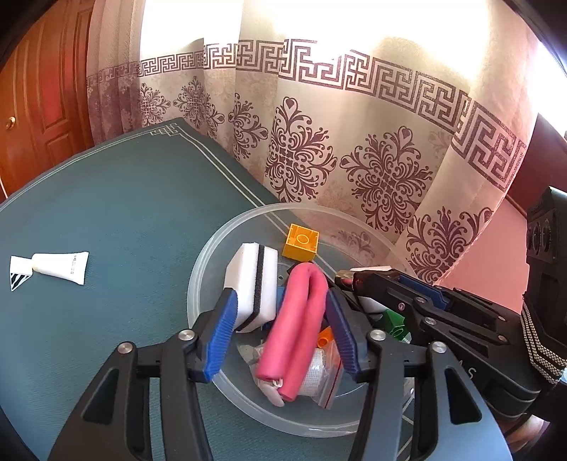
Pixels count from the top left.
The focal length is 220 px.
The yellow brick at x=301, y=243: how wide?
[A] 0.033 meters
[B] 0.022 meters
A
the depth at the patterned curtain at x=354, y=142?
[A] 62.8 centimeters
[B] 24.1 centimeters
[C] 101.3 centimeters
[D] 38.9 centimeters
B
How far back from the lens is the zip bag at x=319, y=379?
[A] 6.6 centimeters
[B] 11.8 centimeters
B
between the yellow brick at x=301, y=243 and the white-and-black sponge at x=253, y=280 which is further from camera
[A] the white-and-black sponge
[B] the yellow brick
B
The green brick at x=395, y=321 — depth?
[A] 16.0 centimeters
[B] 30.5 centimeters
A
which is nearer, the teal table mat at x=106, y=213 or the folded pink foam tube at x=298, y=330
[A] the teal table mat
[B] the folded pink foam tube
B
